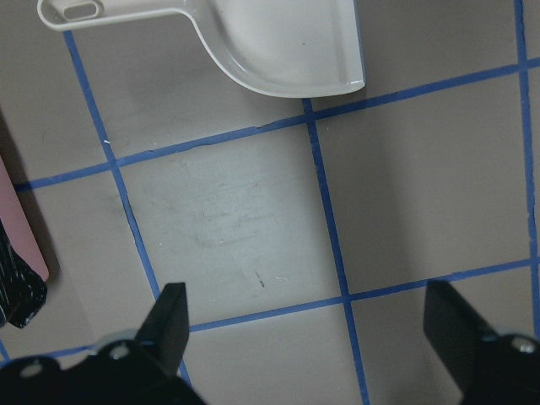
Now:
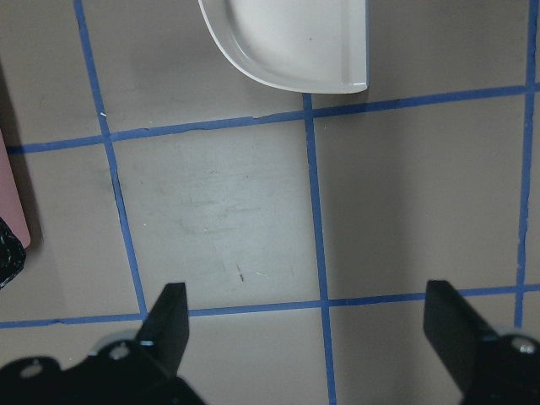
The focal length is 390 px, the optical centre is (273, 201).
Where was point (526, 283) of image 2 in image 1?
[538, 255]
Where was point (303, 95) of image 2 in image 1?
[302, 100]
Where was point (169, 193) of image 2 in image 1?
[181, 211]
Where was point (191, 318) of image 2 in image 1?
[219, 328]
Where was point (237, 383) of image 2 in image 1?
[270, 386]
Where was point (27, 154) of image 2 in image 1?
[35, 190]
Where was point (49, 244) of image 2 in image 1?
[68, 275]
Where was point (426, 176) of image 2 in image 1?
[431, 164]
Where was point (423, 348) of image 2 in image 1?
hidden
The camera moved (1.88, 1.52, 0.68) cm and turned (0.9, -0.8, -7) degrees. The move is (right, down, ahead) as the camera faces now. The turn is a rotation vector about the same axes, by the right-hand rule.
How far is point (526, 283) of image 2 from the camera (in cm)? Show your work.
Match in image 1: (538, 255)
Lens distortion: small
With the camera's turn undone = (538, 255) rotated by (-0.9, 0.8, 7) degrees = (538, 294)
Shift in x = 538 - 526 = 12 px
Pixels from centre = 538 - 273 = 265 px
Depth = (focal length * move right - pixels from centre * move ahead) / shift = (390 * 1.88 - 265 * 0.68) / 12 = (733.2 - 180.2) / 12 = 553 / 12 = 46.1 cm
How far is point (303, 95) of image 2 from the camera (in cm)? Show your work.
Match in image 1: (302, 100)
Lens distortion: small
With the camera's turn undone = (302, 100) rotated by (-0.9, 0.8, 7) degrees = (319, 111)
Shift in x = 319 - 303 = 16 px
Pixels from centre = 319 - 273 = 46 px
Depth = (focal length * move right - pixels from centre * move ahead) / shift = (390 * 1.88 - 46 * 0.68) / 16 = (733.2 - 31.28) / 16 = 701.92 / 16 = 43.9 cm
